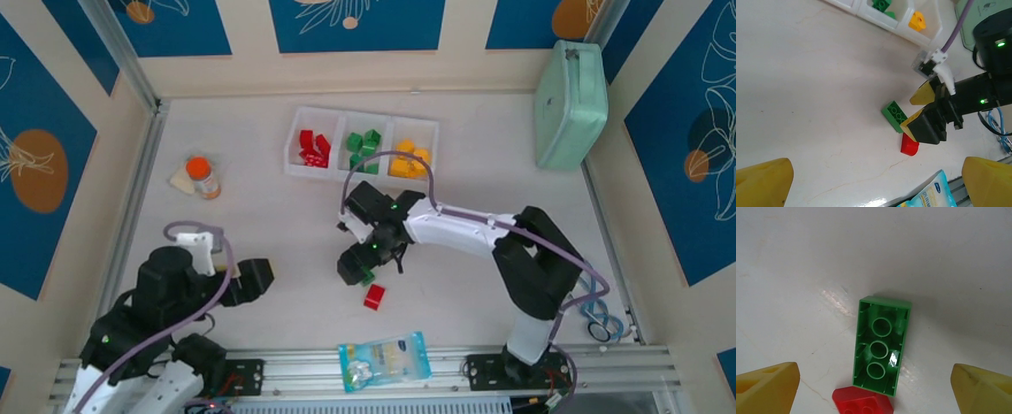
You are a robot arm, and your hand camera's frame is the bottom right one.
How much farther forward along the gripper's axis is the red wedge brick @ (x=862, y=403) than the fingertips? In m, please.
0.013 m
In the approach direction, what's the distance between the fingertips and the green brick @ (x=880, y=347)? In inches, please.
0.9 in
